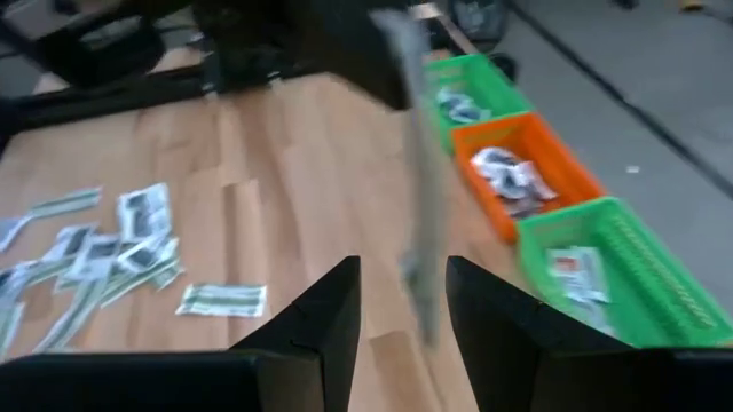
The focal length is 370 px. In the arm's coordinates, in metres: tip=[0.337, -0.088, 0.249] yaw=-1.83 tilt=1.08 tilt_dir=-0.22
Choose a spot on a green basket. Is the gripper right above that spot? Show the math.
Green basket: at (662, 314)
Spot straight below the gripper: below the image
Gap right in the image ≈ 0.238 m
Gap up in the image ≈ 0.090 m
Image right, in the arm's axes = (cos(yaw), sin(yaw)) = (cos(-1.83), sin(-1.83)) = (-0.256, -0.967)
Image up, in the arm's axes = (-sin(yaw), cos(yaw)) = (0.967, -0.256)
Move = gap right * image right + gap up * image up = 0.238 * (-0.256, -0.967) + 0.090 * (0.967, -0.256) = (0.026, -0.253) m
New position = tip + move = (0.337, -0.088) + (0.026, -0.253) = (0.363, -0.341) m
Distance to move = sqrt(0.026^2 + (-0.253)^2) = 0.254 m
Lined up (within 0.02 m)? 0.254 >= 0.02, so no
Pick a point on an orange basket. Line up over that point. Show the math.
Orange basket: at (520, 133)
Spot straight below the gripper: below the image
Gap right in the image ≈ 0.164 m
Gap up in the image ≈ 0.326 m
Image right, in the arm's axes = (cos(yaw), sin(yaw)) = (cos(-1.83), sin(-1.83)) = (-0.256, -0.967)
Image up, in the arm's axes = (-sin(yaw), cos(yaw)) = (0.967, -0.256)
Move = gap right * image right + gap up * image up = 0.164 * (-0.256, -0.967) + 0.326 * (0.967, -0.256) = (0.273, -0.242) m
New position = tip + move = (0.337, -0.088) + (0.273, -0.242) = (0.610, -0.330) m
Distance to move = sqrt(0.273^2 + (-0.242)^2) = 0.365 m
Lined up to begin with (within 0.02 m)? 0.365 >= 0.02, so no
